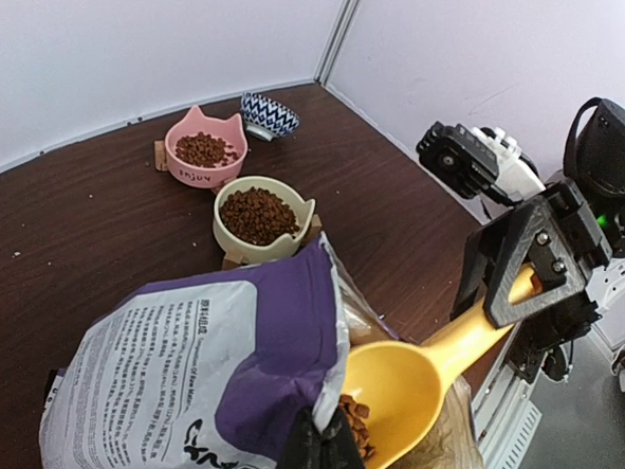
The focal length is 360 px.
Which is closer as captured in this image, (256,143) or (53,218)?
(53,218)

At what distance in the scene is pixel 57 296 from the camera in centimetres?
34.7

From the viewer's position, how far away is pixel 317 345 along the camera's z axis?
117 millimetres

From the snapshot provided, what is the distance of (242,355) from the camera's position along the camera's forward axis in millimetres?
137

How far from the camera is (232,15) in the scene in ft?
1.897

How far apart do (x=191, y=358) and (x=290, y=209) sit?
37.0 cm

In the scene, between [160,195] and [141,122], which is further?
[141,122]

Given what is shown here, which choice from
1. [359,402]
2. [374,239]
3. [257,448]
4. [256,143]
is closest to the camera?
[257,448]

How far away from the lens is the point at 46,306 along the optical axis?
335 mm

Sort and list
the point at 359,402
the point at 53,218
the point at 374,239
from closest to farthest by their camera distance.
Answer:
1. the point at 359,402
2. the point at 53,218
3. the point at 374,239

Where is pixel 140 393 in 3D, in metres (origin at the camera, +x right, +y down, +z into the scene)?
(-0.078, 0.071, 0.137)

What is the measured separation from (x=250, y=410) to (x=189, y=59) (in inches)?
25.97

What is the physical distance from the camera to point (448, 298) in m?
0.536

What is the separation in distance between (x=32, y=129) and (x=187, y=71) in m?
0.310

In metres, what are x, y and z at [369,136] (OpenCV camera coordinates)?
(0.126, -0.218, 0.762)

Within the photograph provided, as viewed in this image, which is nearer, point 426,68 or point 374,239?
point 374,239

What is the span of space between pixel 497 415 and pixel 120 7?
2.733 feet

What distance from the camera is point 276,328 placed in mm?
141

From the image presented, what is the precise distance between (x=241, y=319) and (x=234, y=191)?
1.163 ft

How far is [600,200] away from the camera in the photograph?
0.231m

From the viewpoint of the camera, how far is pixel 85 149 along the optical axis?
0.496 m

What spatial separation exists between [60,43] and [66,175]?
20.4 centimetres

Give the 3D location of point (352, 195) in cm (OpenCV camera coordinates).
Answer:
(7.0, -6.8, 61.6)
